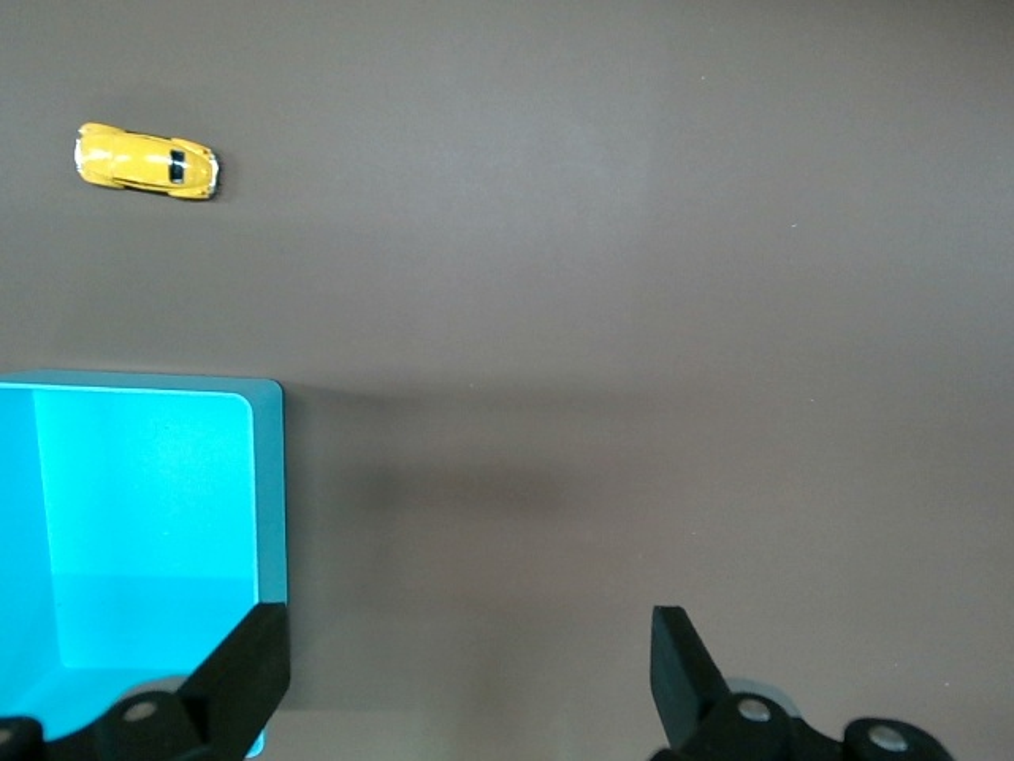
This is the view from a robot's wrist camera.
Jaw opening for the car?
43 millimetres.

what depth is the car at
491 millimetres.

